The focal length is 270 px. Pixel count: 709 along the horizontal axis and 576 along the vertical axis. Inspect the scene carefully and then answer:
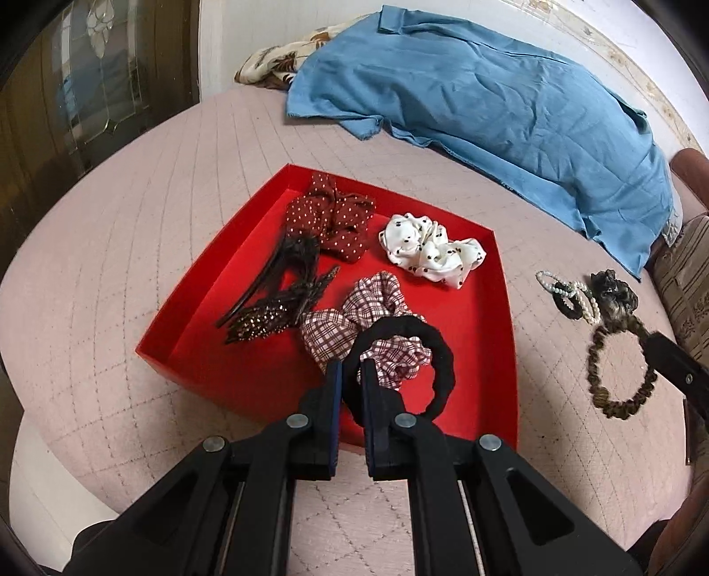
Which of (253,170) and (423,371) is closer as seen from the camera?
(423,371)

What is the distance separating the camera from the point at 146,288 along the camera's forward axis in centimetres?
18.0

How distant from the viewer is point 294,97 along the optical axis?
1.354 feet

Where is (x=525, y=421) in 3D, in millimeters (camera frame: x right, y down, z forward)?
(142, 102, 173)

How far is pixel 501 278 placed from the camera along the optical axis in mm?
218

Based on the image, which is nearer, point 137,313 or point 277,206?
point 137,313

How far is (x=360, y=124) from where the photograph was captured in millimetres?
415

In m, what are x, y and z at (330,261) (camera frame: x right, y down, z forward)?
(-0.018, -0.030, 0.225)

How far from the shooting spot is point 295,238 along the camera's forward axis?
19.3cm

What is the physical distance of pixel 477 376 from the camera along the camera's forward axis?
0.189m

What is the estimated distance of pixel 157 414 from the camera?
0.429ft

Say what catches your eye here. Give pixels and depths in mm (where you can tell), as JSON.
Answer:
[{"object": "checked scrunchie", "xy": [355, 328]}, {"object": "red tray", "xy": [501, 355], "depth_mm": 183}, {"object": "black hair band", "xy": [401, 359]}, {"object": "bed", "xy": [133, 213], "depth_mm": 231}, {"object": "dark ruffled scrunchie", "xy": [616, 290]}, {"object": "blue cloth", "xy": [510, 102], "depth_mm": 355}]

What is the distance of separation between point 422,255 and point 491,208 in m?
0.237

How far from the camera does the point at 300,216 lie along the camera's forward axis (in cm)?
21.6

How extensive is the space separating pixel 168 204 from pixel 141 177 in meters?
0.121

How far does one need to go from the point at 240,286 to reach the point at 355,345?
0.116m

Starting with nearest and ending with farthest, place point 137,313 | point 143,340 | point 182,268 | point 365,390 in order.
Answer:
point 365,390
point 143,340
point 137,313
point 182,268

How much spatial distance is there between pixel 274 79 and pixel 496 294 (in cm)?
68.3
